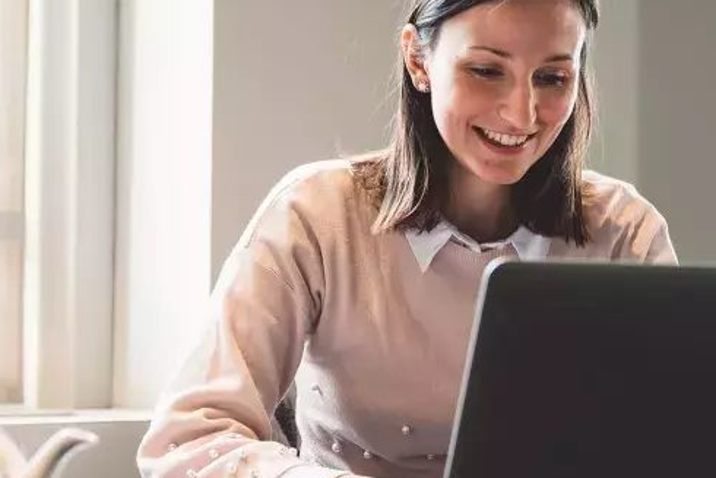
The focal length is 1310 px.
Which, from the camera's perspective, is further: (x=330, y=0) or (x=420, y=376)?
(x=330, y=0)

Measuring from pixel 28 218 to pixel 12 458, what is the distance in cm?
146

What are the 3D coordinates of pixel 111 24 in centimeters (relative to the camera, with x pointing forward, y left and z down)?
(238, 45, -39)

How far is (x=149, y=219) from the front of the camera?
7.53 feet

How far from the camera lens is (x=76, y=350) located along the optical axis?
2.32m

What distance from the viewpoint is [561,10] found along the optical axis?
154 centimetres

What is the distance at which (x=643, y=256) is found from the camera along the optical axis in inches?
66.0

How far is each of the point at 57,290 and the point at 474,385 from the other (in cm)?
159

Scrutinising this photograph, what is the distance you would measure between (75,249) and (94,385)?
25cm

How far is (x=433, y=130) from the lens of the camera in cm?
169

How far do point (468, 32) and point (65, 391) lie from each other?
113cm

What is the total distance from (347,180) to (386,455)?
0.35m

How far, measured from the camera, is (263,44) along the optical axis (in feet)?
7.17

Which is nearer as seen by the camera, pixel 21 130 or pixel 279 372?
pixel 279 372

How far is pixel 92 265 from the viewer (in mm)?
2343

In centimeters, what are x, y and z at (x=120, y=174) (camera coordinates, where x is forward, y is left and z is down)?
(237, 43, -12)

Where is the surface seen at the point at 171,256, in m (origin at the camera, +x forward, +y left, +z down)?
(2.24, 0.32, 0.03)

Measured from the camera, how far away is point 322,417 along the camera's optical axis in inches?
64.2

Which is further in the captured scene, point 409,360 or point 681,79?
point 681,79

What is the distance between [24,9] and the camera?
7.70ft

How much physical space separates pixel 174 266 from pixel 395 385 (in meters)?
0.77
